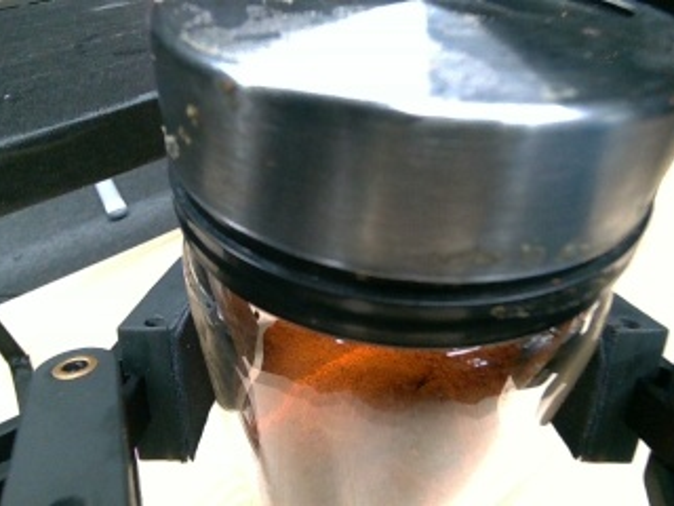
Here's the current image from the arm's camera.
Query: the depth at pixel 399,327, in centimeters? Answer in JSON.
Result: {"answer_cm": 5.1}
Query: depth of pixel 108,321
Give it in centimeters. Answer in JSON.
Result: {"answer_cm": 34.9}
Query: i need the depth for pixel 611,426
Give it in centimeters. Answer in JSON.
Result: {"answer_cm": 7.6}
